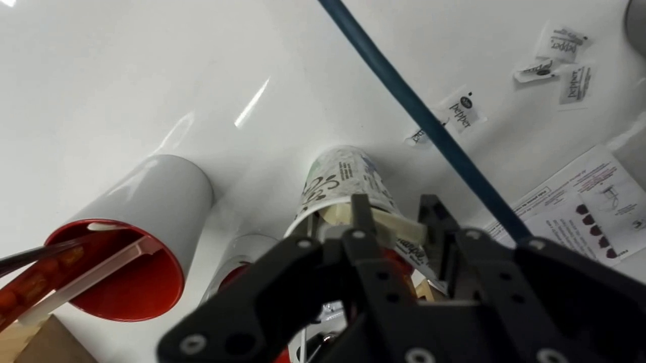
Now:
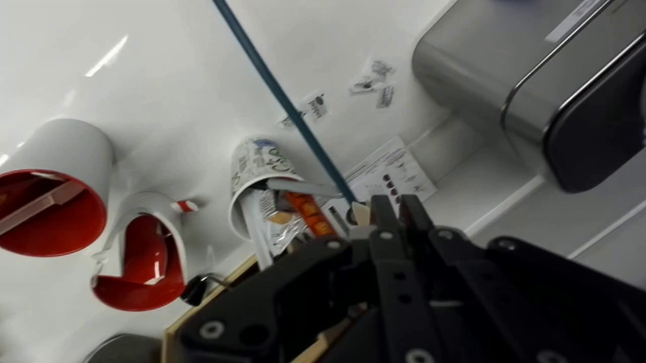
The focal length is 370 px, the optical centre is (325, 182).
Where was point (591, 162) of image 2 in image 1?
out of view
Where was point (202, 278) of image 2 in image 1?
[325, 337]
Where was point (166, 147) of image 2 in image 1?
[269, 182]
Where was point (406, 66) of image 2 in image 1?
[613, 32]
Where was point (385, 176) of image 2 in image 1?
[580, 207]
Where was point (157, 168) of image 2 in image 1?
[261, 206]
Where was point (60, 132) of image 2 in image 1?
[149, 171]
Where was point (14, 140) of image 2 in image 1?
[119, 182]
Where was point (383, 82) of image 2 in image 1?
[571, 64]
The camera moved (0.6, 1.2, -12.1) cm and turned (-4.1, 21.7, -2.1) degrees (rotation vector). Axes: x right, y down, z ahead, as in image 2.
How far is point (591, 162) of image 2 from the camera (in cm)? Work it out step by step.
Match in image 1: out of view, so can't triangulate
Depth ~ 32.7 cm
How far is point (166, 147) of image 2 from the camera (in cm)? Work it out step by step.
Match in image 1: (269, 182)
Lens distortion: small
Without the rotation = (269, 182) rotated by (4.1, -21.7, 2.1) degrees = (109, 148)
Shift in x = 109 - 166 = -57 px
Pixels from centre = 109 - 325 = -216 px
Depth = (focal length * move right - pixels from centre * move ahead) / shift = (370 * 0.6 - (-216) * (-12.1)) / (-57) = (222 - 2613.6) / (-57) = -2391.6 / (-57) = 42.0 cm
